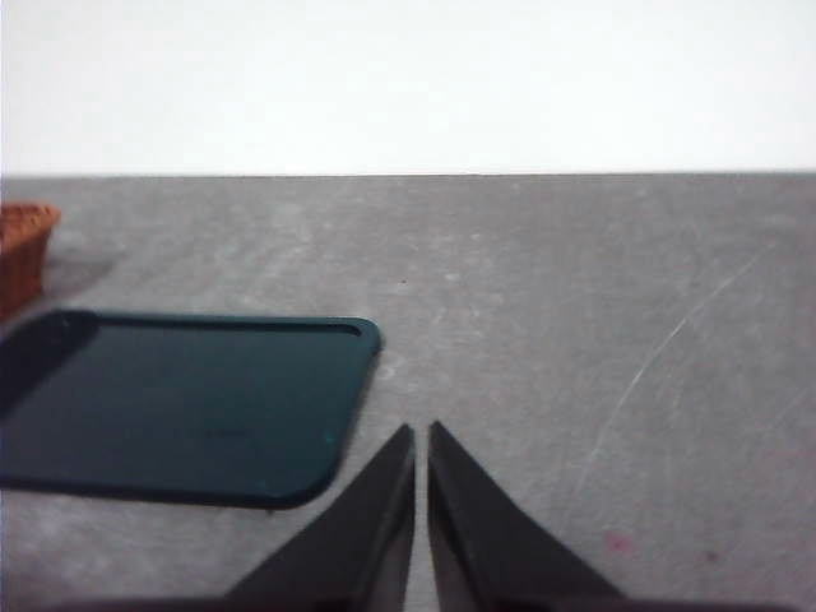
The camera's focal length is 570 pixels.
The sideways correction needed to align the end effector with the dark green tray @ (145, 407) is 16.2 cm left.
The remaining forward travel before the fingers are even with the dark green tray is 19.4 cm.
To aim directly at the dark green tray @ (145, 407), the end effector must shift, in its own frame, down.
